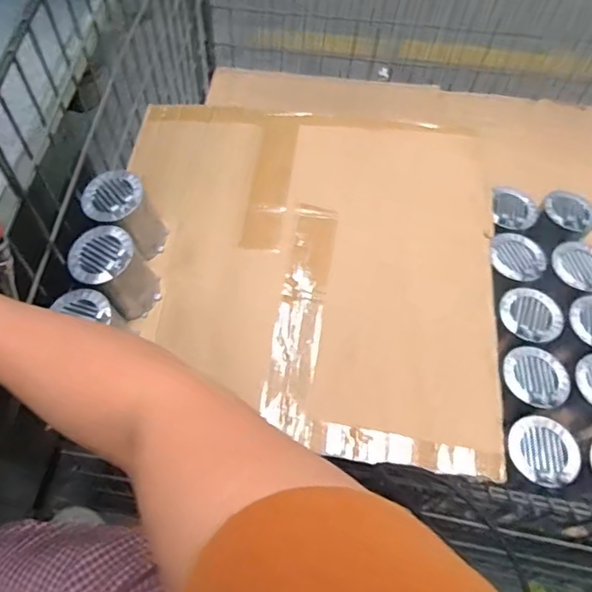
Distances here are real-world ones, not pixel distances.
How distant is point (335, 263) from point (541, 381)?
12.65 inches

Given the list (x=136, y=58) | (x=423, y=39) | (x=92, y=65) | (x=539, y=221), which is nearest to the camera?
(x=92, y=65)

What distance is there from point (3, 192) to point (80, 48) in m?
0.224

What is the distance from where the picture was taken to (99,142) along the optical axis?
0.765 meters

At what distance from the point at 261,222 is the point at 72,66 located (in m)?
0.335

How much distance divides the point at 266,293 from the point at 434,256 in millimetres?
257

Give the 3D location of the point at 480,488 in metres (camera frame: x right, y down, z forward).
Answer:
(0.237, 0.251, 0.747)

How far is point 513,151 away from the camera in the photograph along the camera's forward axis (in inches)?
53.04

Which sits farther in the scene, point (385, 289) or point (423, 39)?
point (423, 39)

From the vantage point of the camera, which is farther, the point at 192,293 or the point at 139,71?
the point at 139,71

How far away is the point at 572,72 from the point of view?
1251 mm

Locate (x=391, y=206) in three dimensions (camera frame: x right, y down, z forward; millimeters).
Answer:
(145, -142, 864)

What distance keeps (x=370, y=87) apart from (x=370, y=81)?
1.6cm

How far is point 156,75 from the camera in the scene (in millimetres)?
965

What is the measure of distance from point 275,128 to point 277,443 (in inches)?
29.09

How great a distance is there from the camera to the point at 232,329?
2.464ft

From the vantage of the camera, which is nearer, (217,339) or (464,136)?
(217,339)

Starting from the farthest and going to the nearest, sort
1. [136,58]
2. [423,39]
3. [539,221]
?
[423,39] > [539,221] > [136,58]

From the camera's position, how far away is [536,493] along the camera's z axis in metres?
0.757

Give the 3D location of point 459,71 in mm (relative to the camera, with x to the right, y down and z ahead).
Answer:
(380, -533, 1310)

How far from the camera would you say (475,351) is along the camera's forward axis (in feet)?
2.479

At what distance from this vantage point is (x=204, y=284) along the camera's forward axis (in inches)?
29.73

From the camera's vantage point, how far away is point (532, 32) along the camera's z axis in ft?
3.937
